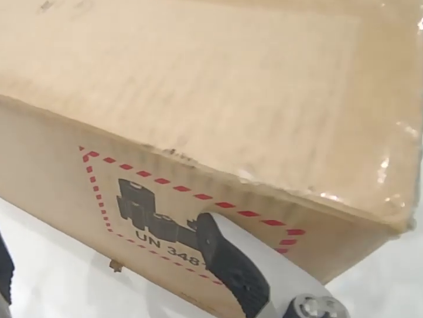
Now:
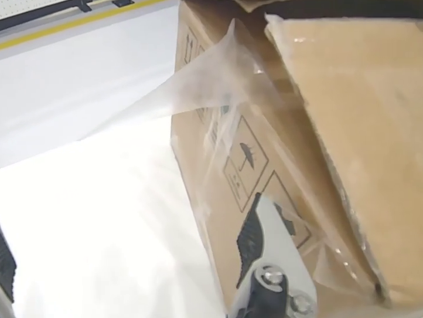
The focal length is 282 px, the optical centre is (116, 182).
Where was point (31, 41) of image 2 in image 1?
out of view
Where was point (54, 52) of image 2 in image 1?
out of view
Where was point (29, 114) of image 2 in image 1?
out of view
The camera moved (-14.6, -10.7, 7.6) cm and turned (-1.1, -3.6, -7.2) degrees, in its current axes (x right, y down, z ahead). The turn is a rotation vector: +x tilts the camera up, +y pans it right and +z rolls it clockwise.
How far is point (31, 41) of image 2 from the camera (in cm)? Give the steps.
Match in image 1: out of view, so can't triangulate
Depth ~ 192.9 cm
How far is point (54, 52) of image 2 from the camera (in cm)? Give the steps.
Match in image 1: out of view, so can't triangulate
Depth ~ 181.7 cm
